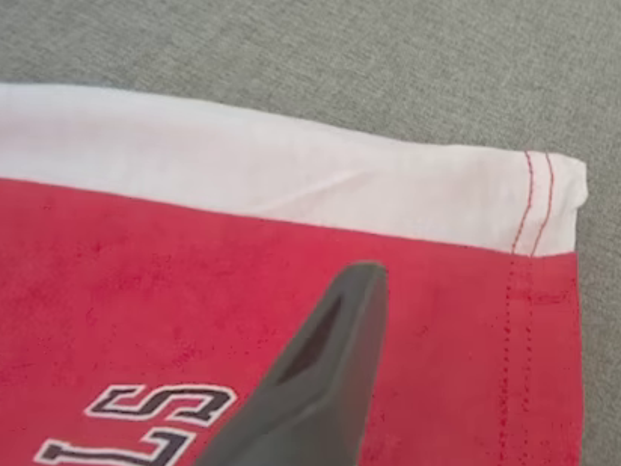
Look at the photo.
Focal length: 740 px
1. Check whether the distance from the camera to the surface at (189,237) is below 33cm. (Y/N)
Y
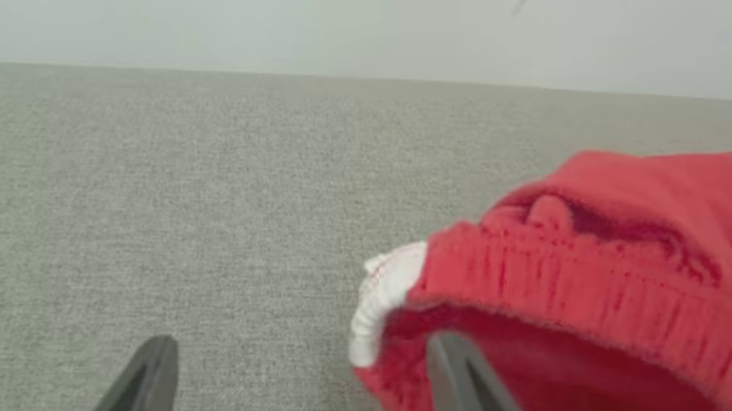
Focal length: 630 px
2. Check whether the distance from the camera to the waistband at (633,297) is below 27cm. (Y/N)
Y
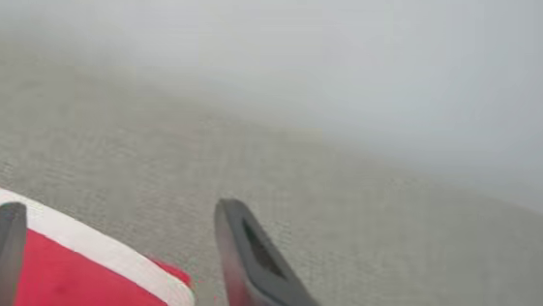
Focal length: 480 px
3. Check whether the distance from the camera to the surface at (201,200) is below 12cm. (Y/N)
N
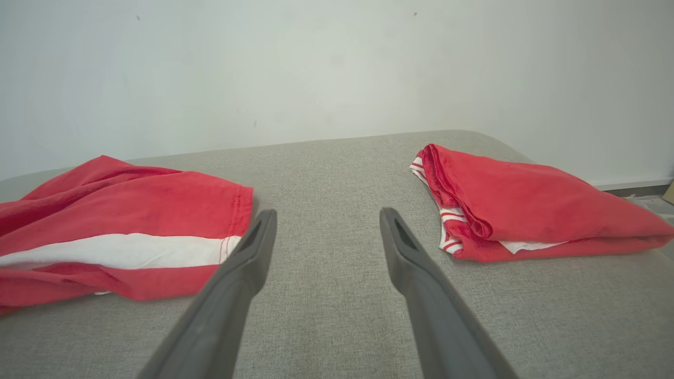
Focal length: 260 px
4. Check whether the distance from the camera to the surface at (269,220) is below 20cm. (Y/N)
Y
